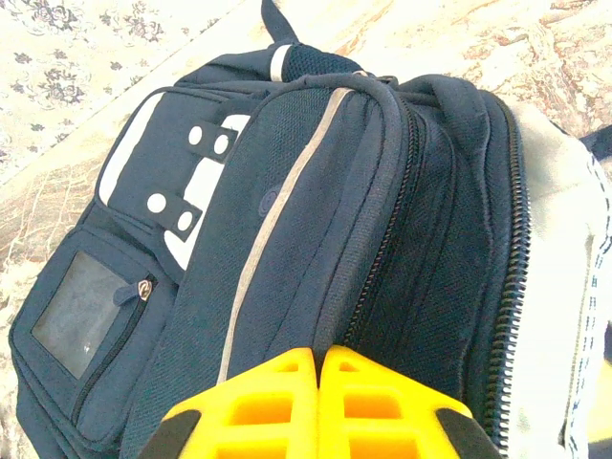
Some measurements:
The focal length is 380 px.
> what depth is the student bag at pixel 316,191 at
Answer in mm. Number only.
115
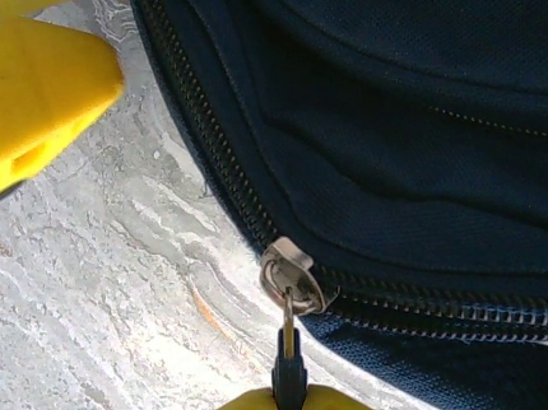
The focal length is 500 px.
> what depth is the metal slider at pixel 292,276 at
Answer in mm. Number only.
102
